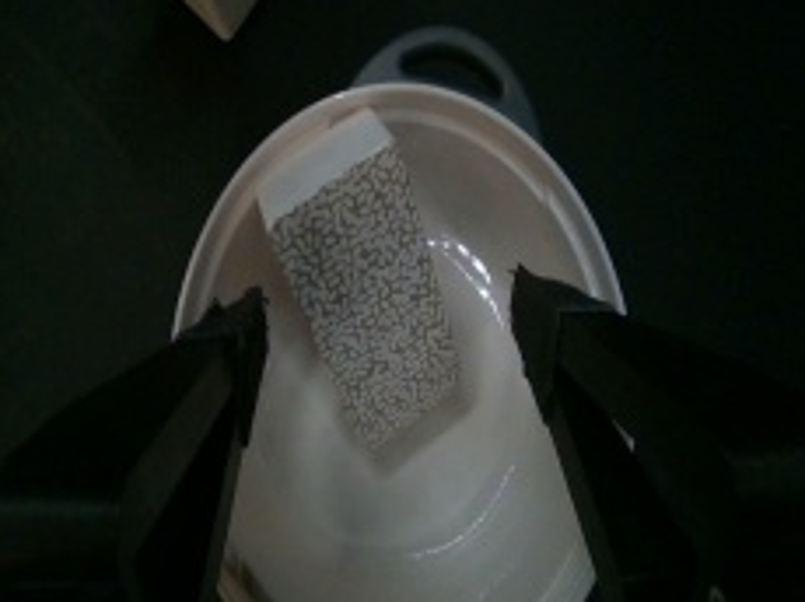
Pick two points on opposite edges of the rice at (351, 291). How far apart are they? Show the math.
True span ≈ 3.4 cm
Opposite edges: (305, 311), (428, 260)
Apparent span = √((428 − 305)² + (311 − 260)²) = 133 px
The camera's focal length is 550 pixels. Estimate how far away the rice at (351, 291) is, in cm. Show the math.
Distance = focal length × true span ÷ apparent span = 550 × 3.4 ÷ 133 = 14.1 cm
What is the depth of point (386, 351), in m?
0.156
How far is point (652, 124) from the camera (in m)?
0.192
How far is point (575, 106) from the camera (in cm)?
19.4
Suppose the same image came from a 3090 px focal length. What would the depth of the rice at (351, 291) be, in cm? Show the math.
Distance = focal length × true span ÷ apparent span = 3090 × 3.4 ÷ 133 = 79.0 cm
